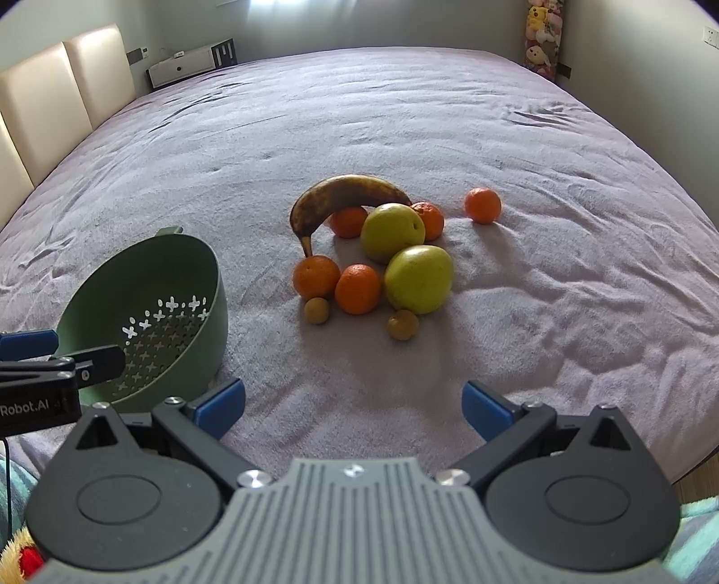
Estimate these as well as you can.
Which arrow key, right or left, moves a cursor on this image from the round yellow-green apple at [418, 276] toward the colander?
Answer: left
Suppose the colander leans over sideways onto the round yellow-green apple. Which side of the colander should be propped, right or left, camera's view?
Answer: right
